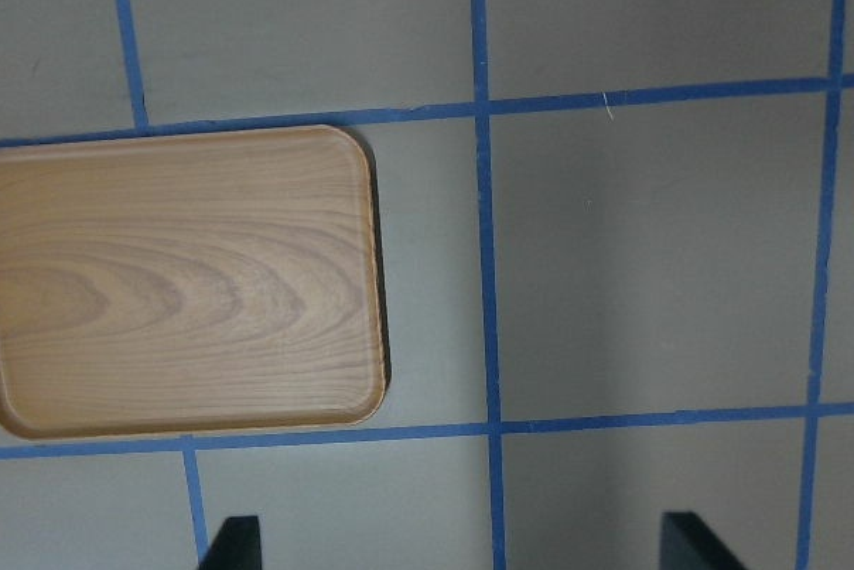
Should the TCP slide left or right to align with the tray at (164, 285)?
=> Left!
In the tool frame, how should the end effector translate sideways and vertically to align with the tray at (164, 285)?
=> 192 mm left and 30 mm up.
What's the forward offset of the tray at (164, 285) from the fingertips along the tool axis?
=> 333 mm forward.
